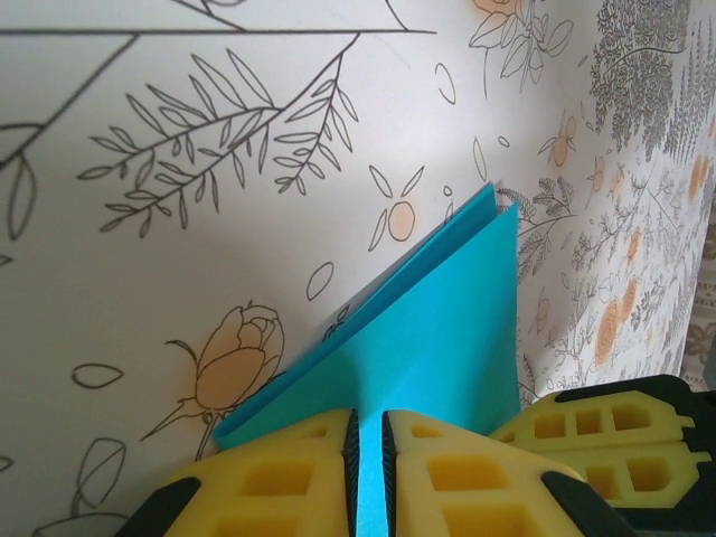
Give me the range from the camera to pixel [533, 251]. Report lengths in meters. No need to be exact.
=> 0.15 meters
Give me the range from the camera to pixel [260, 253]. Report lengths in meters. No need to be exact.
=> 0.07 meters
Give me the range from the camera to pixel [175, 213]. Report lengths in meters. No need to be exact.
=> 0.06 meters
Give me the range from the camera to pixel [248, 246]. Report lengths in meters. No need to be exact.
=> 0.07 meters
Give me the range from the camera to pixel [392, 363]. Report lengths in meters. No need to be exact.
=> 0.10 meters
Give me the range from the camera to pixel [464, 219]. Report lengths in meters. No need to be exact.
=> 0.12 meters
